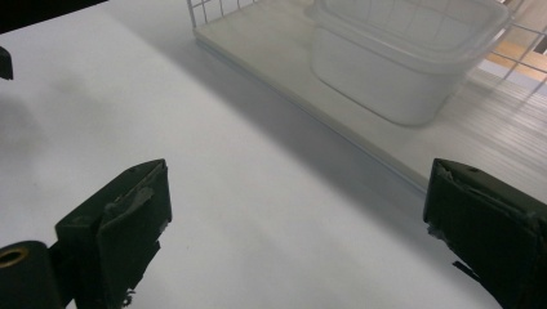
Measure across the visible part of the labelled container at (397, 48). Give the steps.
Real size ≈ 12.1 cm
Opposite edges: (311, 62), (477, 62)
Size in the image = 477 - 311 = 166 px
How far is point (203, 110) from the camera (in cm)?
25.7
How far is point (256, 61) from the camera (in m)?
0.277
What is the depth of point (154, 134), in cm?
23.9
